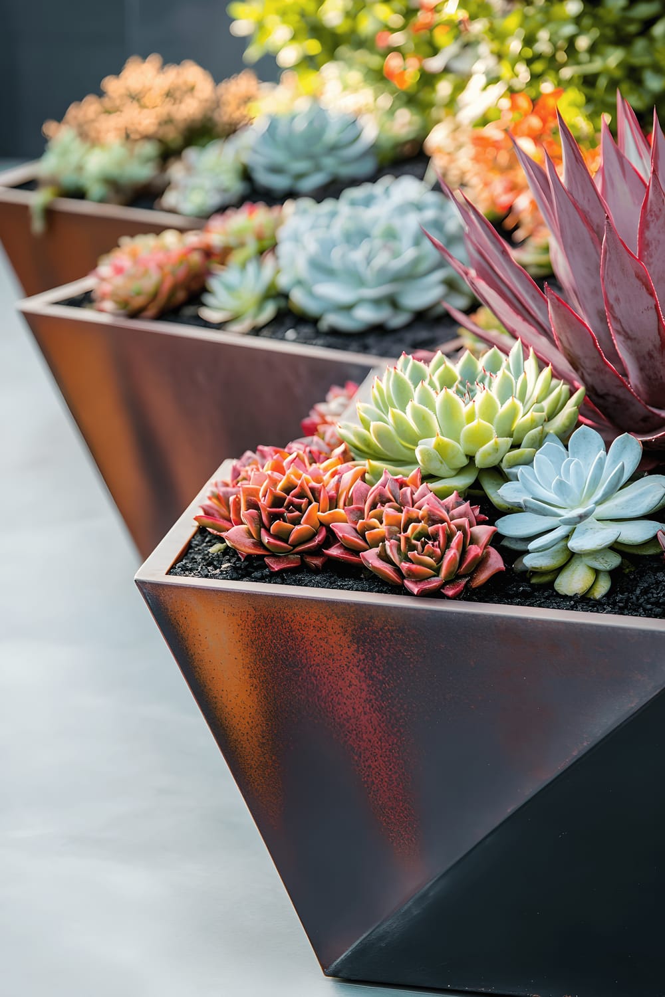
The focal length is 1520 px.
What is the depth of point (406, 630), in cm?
98.9
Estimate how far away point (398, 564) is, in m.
0.996
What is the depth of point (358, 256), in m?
1.422
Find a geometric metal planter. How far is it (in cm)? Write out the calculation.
Location: (173, 397)
Endpoints: (60, 388), (383, 364)
Size in the image = sqrt((383 - 60)^2 + (388 - 364)^2) = 324 px
Physical size ≈ 31.0 cm
Distance = focal length * physical size / size in the image = 1520 * 31.0 / 324 = 145.4 cm
